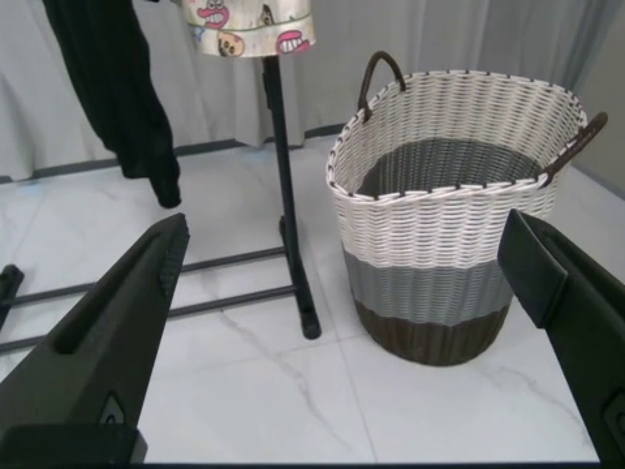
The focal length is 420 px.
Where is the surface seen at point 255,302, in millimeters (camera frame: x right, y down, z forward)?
(-135, 164, 1012)

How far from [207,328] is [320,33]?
3.356ft

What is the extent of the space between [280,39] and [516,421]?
2.523 feet

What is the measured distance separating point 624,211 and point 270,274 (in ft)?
3.355

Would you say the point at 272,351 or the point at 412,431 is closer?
the point at 412,431

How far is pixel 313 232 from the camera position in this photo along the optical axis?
47.41 inches

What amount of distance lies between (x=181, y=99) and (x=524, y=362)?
130.9 cm

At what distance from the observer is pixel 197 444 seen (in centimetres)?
75.5

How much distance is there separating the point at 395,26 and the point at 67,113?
45.58 inches

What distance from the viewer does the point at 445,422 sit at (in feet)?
2.499

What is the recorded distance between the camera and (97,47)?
57.6cm

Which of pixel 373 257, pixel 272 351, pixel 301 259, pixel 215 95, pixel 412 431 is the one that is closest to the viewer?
pixel 373 257

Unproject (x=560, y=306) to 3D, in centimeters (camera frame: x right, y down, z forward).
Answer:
(8.6, 2.5, 14.4)

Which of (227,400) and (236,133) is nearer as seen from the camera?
(227,400)

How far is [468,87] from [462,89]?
1.0cm

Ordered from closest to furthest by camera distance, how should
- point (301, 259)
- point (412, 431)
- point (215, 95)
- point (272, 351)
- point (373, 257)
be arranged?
1. point (373, 257)
2. point (412, 431)
3. point (272, 351)
4. point (301, 259)
5. point (215, 95)

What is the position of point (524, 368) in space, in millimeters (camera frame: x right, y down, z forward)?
(426, 269, 839)

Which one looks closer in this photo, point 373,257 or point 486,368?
point 373,257

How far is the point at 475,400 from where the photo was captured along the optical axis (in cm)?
79.0

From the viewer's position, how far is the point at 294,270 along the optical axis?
1.025 meters

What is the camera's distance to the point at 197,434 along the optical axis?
770 mm

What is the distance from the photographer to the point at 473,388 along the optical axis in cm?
80.8

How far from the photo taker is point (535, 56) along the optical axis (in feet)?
5.445
